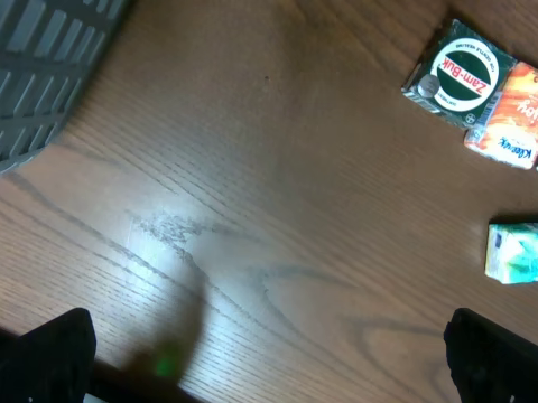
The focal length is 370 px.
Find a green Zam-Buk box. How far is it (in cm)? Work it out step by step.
Position in the image: (460, 73)
Endpoints: (425, 53), (495, 100)
Span in the image = sqrt((495 - 425)^2 + (100 - 53)^2) = 84 px
True span ≈ 7.0 cm
Depth = focal length * true span / span in the image = 370 * 7.0 / 84 = 30.8 cm
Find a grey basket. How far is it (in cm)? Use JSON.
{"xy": [3, 54], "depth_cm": 16.6}
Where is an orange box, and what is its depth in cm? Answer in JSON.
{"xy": [507, 138], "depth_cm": 29.5}
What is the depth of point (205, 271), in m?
0.344
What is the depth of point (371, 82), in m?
0.310
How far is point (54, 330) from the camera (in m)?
0.083
